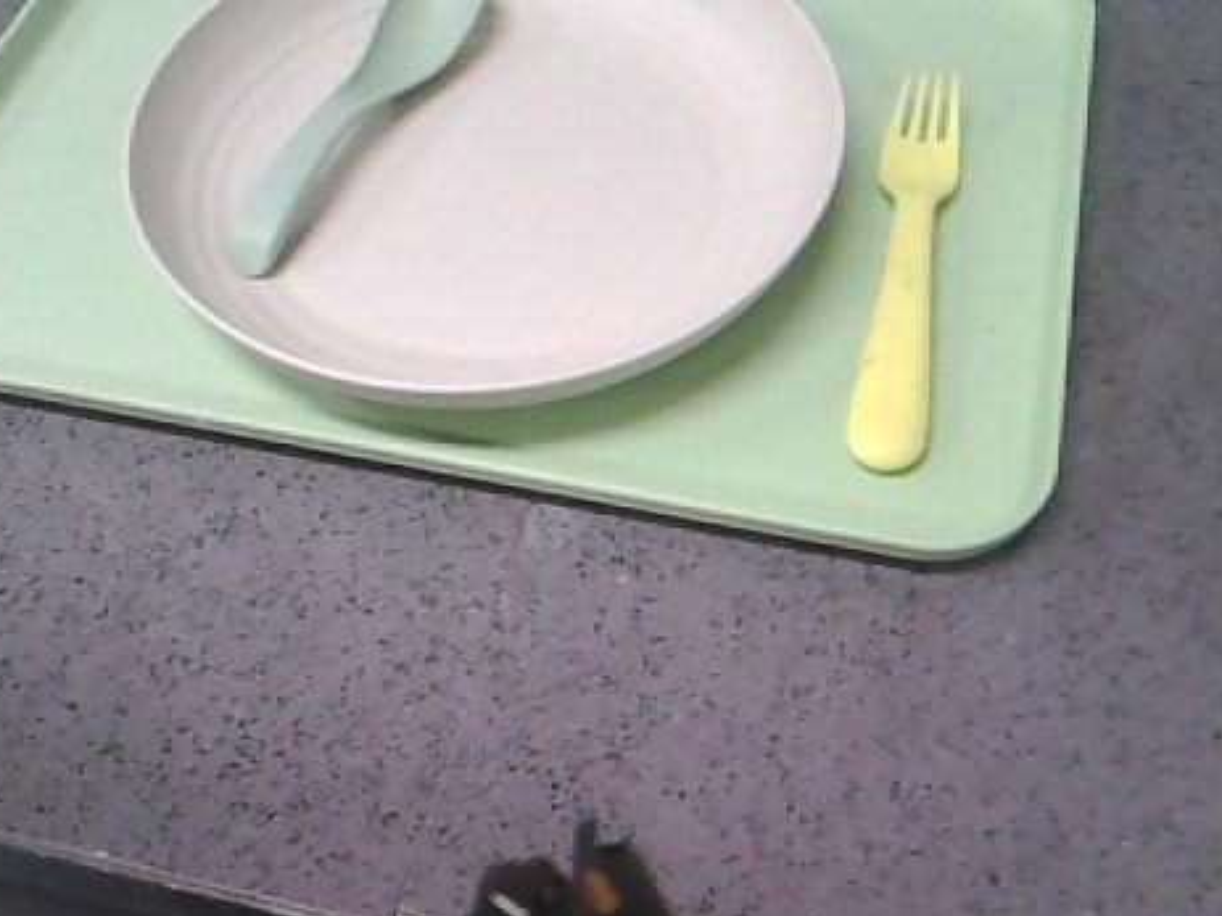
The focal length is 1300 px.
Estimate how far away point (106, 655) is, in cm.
35.2
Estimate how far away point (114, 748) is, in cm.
33.7
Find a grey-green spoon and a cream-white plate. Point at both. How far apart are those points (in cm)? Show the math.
Grey-green spoon: pixel (426, 51), depth ~ 45.8 cm
Cream-white plate: pixel (571, 209), depth ~ 42.5 cm
Gap across the image ~ 8.2 cm
Depth gap = 45.8 - 42.5 = 3.3 cm
Distance = sqrt(gap across the image**2 + depth gap**2) = sqrt(8.2**2 + 3.3**2) = 8.8 cm
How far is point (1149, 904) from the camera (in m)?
0.30
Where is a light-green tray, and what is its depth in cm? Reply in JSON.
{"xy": [3, 275], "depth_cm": 42.5}
